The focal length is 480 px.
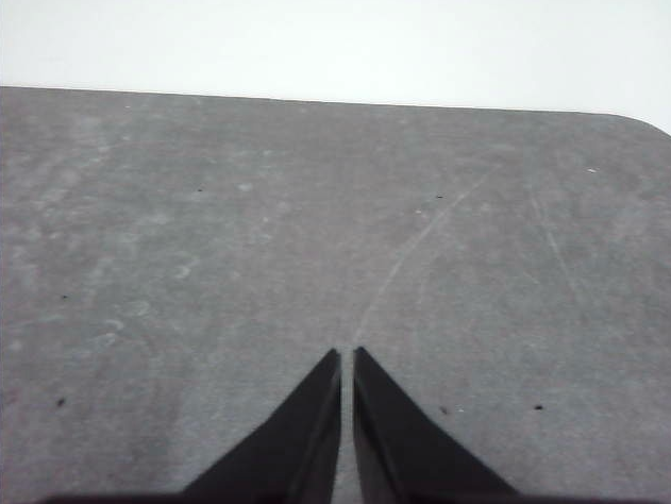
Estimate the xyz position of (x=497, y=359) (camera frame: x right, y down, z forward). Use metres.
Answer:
(0.097, 0.065, 0.288)

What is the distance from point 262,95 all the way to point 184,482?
1.824 feet

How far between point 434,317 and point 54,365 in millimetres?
225

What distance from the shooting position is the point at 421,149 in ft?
1.834

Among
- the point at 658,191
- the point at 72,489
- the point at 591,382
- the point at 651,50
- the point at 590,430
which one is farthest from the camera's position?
the point at 651,50

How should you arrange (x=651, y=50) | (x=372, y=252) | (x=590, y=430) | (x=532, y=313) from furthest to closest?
(x=651, y=50) > (x=372, y=252) > (x=532, y=313) > (x=590, y=430)

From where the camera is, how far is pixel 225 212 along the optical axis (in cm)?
41.4

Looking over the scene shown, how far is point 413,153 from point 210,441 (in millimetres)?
404

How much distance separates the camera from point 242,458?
0.075m

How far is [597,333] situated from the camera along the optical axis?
31.2 cm

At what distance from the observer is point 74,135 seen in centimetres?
52.7

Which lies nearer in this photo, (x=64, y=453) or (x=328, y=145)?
(x=64, y=453)

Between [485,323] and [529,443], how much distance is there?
0.289ft

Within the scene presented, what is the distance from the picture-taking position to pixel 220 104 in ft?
2.131

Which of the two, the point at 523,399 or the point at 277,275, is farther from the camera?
the point at 277,275

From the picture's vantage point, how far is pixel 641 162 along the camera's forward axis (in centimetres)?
57.1

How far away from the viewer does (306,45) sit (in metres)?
0.632

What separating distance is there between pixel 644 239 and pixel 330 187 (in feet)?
0.935

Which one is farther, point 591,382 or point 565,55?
point 565,55

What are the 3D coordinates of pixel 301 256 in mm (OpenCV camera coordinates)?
(-26, 4, 365)

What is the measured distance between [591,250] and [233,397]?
313 millimetres

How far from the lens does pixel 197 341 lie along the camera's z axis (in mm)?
286

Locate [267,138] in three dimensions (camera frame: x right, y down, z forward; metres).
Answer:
(-0.079, -0.132, 0.559)
